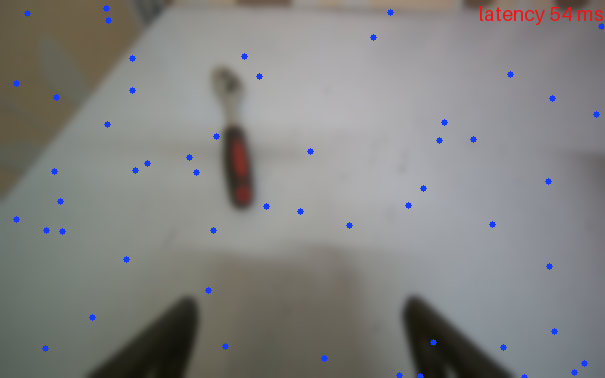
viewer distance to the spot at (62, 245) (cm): 14.8
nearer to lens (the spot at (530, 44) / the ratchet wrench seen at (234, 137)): ratchet wrench seen at (234, 137)
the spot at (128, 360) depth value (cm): 6.0
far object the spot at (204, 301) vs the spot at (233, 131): spot at (233, 131)
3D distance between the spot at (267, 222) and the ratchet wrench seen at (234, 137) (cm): 6.9
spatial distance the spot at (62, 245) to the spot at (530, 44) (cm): 50.8
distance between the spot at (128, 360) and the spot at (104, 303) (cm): 10.3
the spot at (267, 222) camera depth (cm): 15.3
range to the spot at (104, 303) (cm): 13.0
